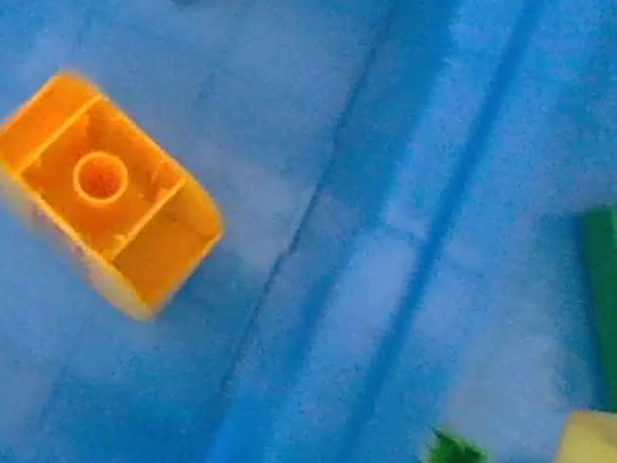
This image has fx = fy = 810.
The depth of the tray located at [500, 77] is 140 millimetres.
The depth of the spot at pixel [613, 75] is 256 millimetres.
The depth of the spot at pixel [494, 317] is 248 millimetres.
The depth of the spot at pixel [52, 167] is 192 millimetres.
The depth of the spot at pixel [391, 188] is 136 millimetres.
The depth of the spot at pixel [305, 278] is 175 millimetres.
Between the spot at pixel [402, 410] and the spot at pixel [323, 151], the one that comes first in depth is the spot at pixel [402, 410].
The real-world distance between the spot at pixel [402, 410] and the tray located at [500, 77] is approximately 57 millimetres.
